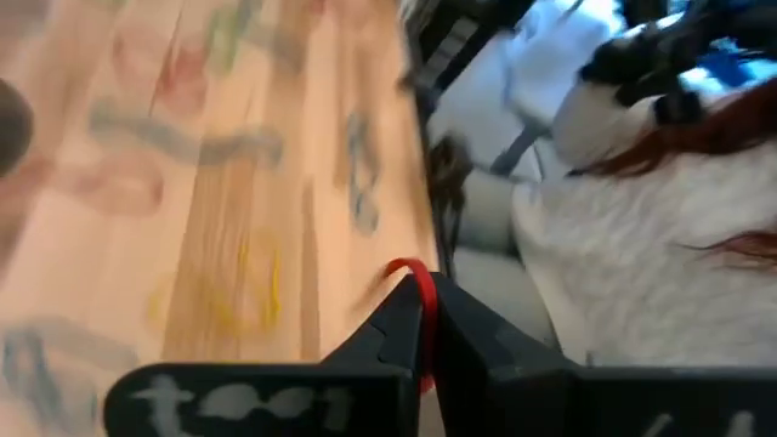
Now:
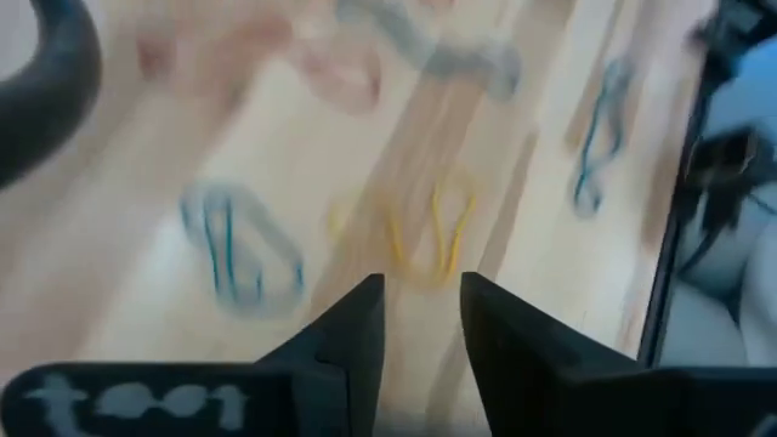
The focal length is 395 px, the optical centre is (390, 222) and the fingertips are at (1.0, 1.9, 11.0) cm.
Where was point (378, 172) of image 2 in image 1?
[184, 258]
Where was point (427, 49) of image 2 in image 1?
[195, 144]
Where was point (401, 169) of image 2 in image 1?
[204, 248]
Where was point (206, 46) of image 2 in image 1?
out of view
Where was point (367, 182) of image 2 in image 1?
[177, 269]
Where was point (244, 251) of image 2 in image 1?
[67, 378]
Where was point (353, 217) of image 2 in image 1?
[172, 303]
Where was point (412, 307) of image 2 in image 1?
[254, 357]
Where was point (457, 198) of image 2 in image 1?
[263, 253]
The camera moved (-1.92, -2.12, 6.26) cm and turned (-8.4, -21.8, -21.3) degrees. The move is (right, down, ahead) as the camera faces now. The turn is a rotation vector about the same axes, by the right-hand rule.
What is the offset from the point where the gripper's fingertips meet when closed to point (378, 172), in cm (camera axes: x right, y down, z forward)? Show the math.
Match in image 1: (184, 258)
Lens distortion: small, but there's too little parallax to triangulate reliably
Estimated depth ≈ 25.2 cm
Right of the camera = (x - centre x) · depth / focal length = (378 - 390) · 25.2 / 395 = -0.8 cm
Down from the camera = (y - centre y) · depth / focal length = (172 - 222) · 25.2 / 395 = -3.2 cm
Offset = (right, down, depth) - fingertips = (-0.8, -3.2, 25.2) - (1.0, 1.9, 11.0) = (-1.8, -5.1, 14.2) cm
Between the fingers? no
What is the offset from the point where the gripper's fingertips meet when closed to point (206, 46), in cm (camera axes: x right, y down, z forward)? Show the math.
Match in image 1: out of view, so can't triangulate
Estimated depth ≈ 23.4 cm
Right of the camera ≈ -11.0 cm
Down from the camera ≈ -10.6 cm
Offset = (right, down, depth) - fingertips = (-11.0, -10.6, 23.4) - (1.0, 1.9, 11.0) = (-12.0, -12.5, 12.4) cm
Between the fingers? no
